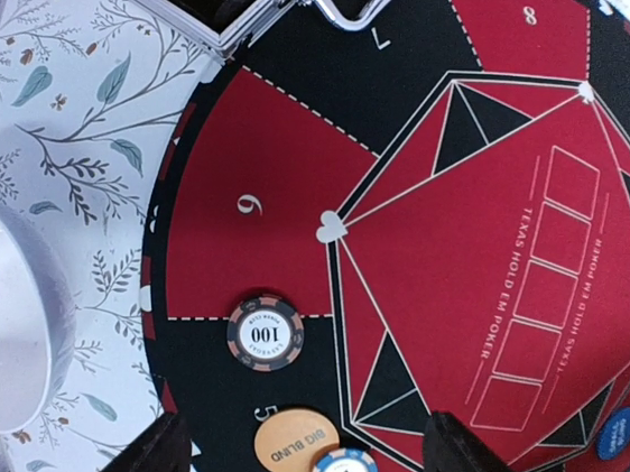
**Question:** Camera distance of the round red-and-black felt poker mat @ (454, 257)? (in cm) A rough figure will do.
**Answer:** 20 cm

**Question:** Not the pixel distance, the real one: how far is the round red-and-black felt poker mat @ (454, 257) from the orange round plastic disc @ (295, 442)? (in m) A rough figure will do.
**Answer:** 0.14 m

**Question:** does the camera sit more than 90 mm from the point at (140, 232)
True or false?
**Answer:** True

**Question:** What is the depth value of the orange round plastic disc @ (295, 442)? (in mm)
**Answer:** 194 mm

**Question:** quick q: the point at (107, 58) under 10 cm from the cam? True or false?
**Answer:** False

